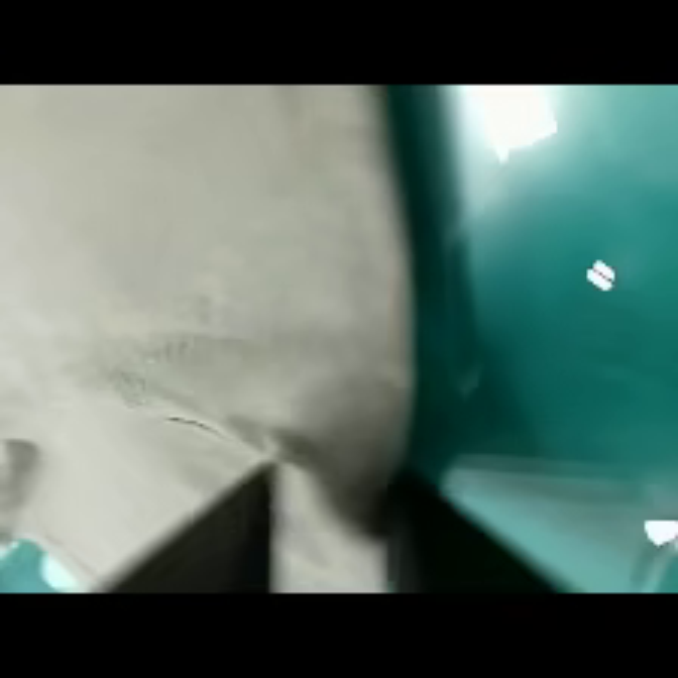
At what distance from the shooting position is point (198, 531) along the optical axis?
12.6 centimetres

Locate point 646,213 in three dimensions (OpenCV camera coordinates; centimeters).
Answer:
(6.4, -3.0, 12.6)

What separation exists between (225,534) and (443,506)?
4.5cm

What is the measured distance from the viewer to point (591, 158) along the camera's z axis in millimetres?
126

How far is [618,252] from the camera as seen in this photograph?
0.131 meters

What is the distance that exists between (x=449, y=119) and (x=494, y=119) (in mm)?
10

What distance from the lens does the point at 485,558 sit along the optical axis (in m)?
0.117

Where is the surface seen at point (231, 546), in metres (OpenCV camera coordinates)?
(-0.011, 0.029, 0.119)

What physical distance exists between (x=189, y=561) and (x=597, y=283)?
9.3 centimetres

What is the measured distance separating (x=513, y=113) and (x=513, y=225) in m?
0.021

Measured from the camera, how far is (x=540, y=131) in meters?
0.129

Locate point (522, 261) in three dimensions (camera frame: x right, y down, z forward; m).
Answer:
(0.047, -0.024, 0.142)

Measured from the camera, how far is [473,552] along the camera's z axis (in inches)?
4.68

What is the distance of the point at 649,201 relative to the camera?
0.410ft

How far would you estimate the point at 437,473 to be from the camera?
0.177 metres

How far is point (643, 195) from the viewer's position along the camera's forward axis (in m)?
0.125
